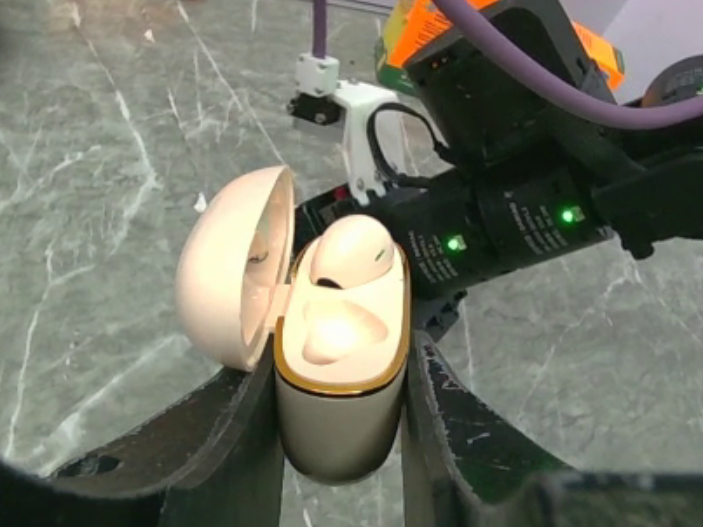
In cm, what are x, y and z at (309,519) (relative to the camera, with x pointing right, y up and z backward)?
(-2.3, -14.3, -38.3)

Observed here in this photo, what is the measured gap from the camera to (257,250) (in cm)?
12.1

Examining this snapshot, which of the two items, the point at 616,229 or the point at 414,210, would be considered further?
the point at 414,210

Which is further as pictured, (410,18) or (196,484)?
(410,18)

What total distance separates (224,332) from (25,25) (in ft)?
1.743

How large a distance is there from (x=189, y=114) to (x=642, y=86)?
2.108ft

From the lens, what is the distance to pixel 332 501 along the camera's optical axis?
39.4 centimetres

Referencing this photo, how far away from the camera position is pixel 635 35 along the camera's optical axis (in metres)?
0.909

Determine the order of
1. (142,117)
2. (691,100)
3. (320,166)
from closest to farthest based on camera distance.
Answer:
(691,100) < (142,117) < (320,166)

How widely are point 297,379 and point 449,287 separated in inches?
9.77

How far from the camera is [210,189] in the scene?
0.510 m

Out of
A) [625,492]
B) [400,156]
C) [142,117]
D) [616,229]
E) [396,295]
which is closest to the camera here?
[625,492]

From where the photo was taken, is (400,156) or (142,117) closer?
(400,156)

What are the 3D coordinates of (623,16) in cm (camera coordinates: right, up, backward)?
(37.6, 34.2, -92.4)

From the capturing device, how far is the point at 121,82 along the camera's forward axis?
54.3cm

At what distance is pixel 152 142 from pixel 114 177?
0.050 metres

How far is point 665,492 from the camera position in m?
0.033

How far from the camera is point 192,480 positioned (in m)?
0.071

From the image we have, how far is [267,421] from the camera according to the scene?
0.363 ft

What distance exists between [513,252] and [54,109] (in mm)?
356

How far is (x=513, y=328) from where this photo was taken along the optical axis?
546 millimetres

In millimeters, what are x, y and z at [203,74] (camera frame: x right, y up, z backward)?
(-127, 163, -591)
